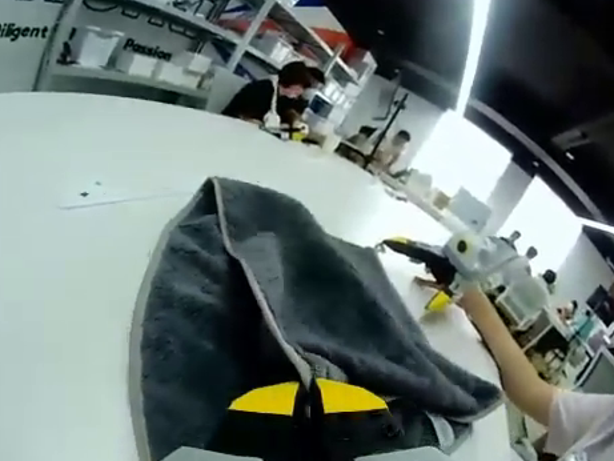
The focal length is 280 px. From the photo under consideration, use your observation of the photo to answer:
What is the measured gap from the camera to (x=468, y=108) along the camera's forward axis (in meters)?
4.880

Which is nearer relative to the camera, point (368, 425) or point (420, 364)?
point (368, 425)

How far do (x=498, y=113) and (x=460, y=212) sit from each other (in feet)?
7.114

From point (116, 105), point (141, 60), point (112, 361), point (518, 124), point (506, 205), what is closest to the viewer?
point (112, 361)

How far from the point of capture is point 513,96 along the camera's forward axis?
3.186 meters

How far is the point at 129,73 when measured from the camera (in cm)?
150.8

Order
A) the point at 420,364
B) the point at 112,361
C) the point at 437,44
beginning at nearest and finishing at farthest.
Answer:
the point at 112,361
the point at 420,364
the point at 437,44

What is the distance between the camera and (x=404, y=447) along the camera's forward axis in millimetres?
57

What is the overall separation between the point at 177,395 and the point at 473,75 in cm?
426.1

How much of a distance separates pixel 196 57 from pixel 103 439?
2486 mm

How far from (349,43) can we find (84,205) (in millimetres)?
5650

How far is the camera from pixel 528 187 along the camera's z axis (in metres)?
4.465

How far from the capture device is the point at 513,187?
182.70 inches

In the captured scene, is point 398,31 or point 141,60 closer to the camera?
point 141,60

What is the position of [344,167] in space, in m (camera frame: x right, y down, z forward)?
(0.190, -0.325, 1.415)

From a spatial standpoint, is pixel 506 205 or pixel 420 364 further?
pixel 506 205

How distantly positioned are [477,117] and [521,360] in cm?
611.5

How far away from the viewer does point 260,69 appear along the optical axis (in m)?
2.976

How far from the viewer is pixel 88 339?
12.3 centimetres

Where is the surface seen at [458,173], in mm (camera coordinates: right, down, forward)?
(3152, -1242, 5218)

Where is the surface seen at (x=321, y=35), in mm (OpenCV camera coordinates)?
(238, -3181, 3784)

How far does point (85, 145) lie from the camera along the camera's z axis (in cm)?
31.3

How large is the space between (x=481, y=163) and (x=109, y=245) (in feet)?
20.492
